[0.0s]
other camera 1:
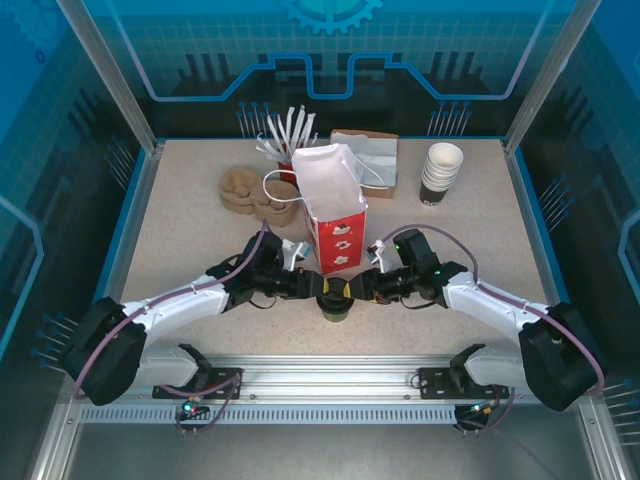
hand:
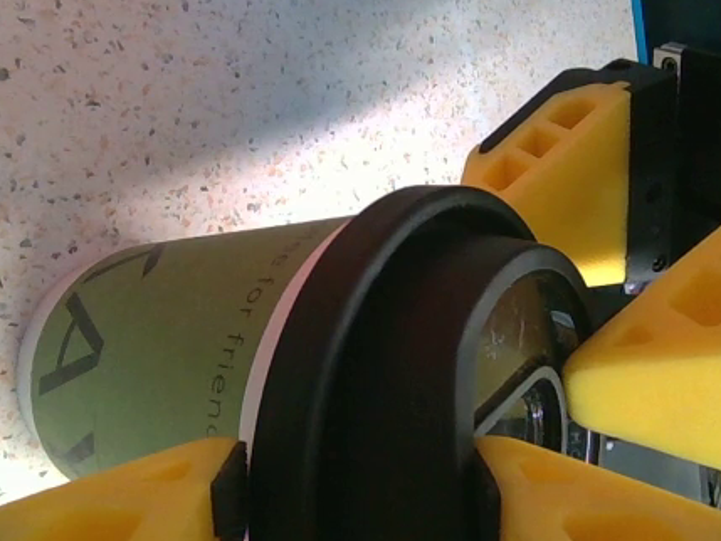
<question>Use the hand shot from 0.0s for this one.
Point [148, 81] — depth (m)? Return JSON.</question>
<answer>{"result_m": 0.186}</answer>
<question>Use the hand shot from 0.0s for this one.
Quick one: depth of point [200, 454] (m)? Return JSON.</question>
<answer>{"result_m": 0.084}</answer>
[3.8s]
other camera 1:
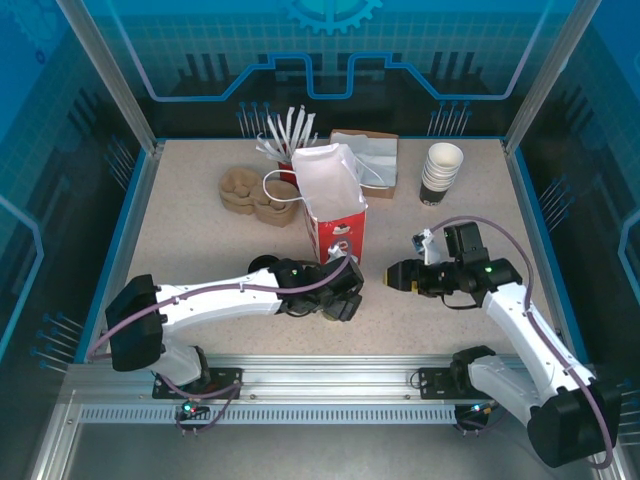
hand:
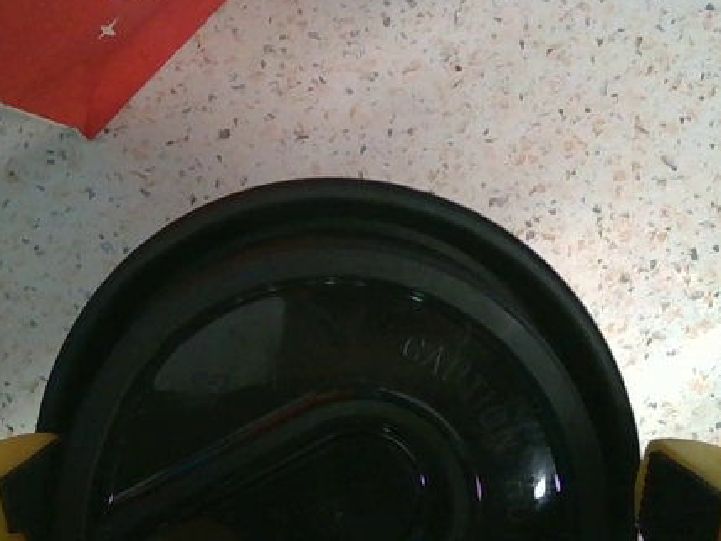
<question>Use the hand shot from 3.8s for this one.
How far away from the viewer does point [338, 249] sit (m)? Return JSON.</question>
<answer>{"result_m": 0.090}</answer>
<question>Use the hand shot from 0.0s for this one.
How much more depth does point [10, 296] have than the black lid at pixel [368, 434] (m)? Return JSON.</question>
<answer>{"result_m": 0.071}</answer>
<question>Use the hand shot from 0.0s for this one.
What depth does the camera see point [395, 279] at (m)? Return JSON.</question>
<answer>{"result_m": 0.096}</answer>
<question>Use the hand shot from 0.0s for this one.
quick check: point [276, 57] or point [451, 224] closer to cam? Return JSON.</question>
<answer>{"result": "point [451, 224]"}</answer>
